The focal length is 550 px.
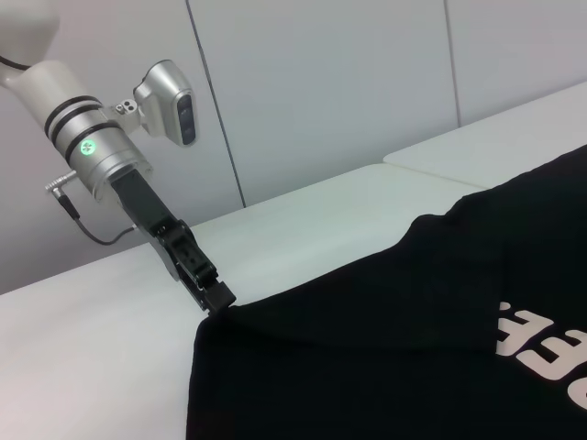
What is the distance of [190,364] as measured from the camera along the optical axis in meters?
0.46

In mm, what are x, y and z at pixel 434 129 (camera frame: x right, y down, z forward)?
(230, -156, 949)

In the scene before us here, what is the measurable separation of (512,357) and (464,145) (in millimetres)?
531

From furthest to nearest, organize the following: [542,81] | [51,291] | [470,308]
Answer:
[542,81] > [51,291] > [470,308]

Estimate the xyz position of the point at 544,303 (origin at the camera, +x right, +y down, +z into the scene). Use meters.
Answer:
(0.183, 0.062, 0.419)

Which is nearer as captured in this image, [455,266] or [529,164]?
[455,266]

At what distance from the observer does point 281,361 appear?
42.1 cm

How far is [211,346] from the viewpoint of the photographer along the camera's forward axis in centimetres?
46.0

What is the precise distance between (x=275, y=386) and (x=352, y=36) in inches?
24.09

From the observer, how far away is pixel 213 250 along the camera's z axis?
26.84 inches

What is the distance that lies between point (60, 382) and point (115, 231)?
352 millimetres

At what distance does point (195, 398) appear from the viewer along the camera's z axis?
0.40 metres

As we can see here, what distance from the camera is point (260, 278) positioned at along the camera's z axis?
0.58 metres

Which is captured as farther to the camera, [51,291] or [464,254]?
[51,291]

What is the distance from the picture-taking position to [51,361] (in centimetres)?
51.2

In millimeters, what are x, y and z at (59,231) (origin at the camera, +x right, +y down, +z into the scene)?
(-332, 14, 775)

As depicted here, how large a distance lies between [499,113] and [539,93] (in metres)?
0.09

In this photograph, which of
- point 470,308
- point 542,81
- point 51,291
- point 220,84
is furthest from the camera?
point 542,81

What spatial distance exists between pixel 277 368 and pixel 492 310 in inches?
6.64

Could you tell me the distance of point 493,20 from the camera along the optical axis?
93.2 centimetres

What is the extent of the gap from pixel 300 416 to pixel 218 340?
127 mm

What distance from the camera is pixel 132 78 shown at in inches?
29.77

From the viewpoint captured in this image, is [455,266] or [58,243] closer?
[455,266]
